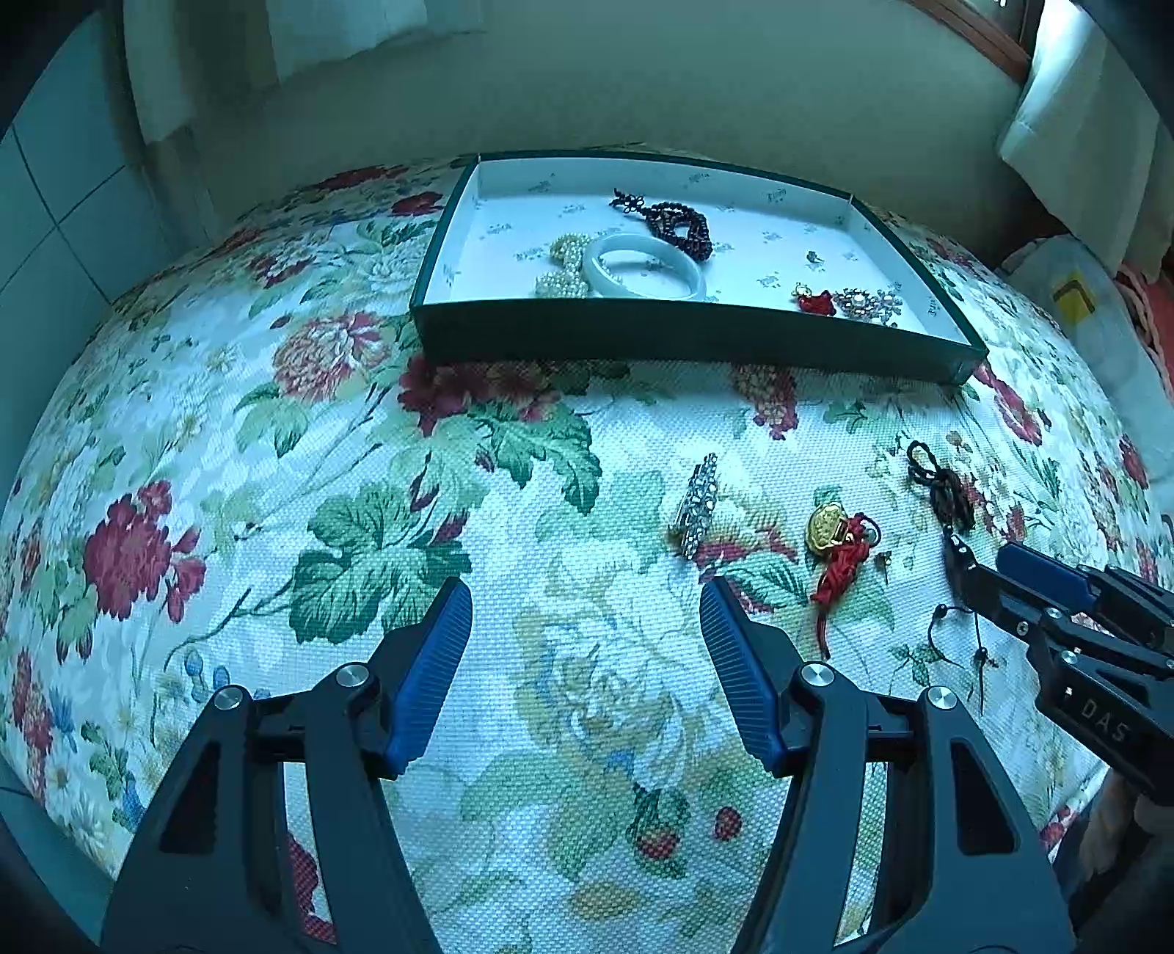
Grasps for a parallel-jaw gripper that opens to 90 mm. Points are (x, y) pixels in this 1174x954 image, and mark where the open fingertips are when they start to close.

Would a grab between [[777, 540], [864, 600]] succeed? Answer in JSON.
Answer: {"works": true}

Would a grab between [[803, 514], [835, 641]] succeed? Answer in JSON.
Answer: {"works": false, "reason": "slips"}

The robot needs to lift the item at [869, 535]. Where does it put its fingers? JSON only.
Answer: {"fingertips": [[780, 489], [889, 588]]}

